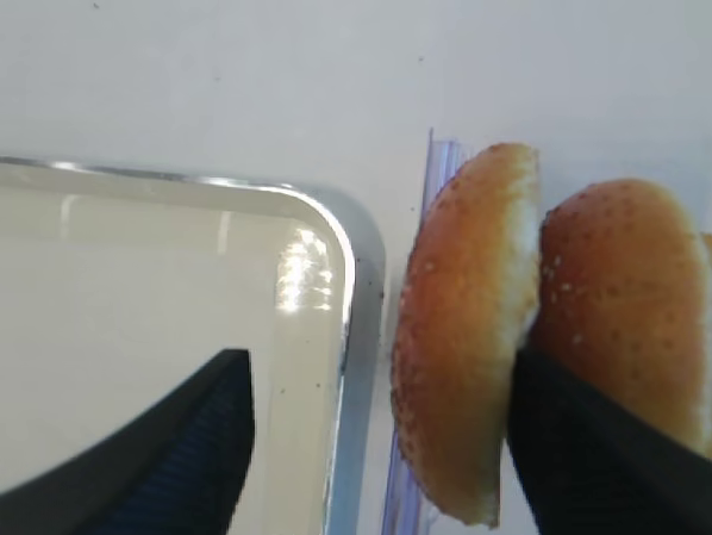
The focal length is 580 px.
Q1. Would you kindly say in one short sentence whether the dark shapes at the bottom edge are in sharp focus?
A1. No, the dark shapes at the bottom edge are blurry.

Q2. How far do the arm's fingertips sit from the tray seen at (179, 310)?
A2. 5.1 inches

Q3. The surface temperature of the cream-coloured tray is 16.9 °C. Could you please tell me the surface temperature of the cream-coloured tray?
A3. 16.9 °C

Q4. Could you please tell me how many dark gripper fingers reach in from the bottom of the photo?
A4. Two fingers

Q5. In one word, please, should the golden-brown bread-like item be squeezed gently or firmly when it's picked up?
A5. Gently

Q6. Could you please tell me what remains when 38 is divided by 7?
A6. The remainder is 3.

